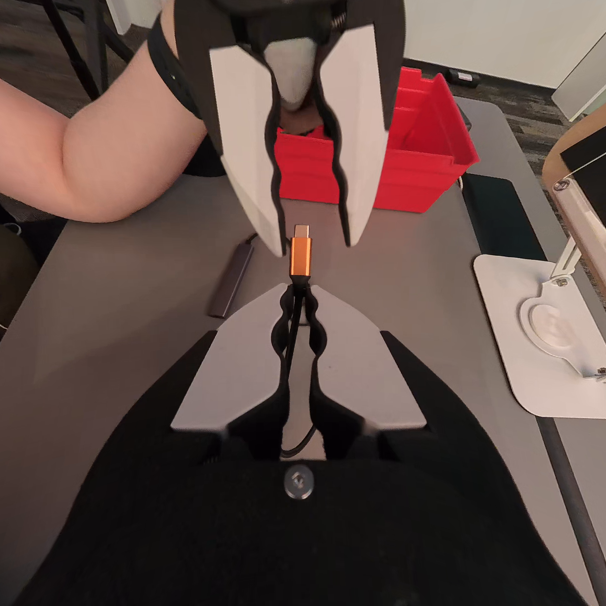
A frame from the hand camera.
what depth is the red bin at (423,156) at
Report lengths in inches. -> 12.4 inches.
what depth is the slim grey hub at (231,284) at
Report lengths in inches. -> 12.2 inches.
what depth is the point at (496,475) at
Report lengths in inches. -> 2.2 inches.
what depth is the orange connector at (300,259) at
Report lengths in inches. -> 5.4 inches.
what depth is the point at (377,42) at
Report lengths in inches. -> 4.4 inches.
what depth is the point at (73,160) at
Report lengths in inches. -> 10.0 inches.
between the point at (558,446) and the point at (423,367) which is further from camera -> The point at (558,446).
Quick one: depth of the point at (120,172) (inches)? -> 10.2 inches.
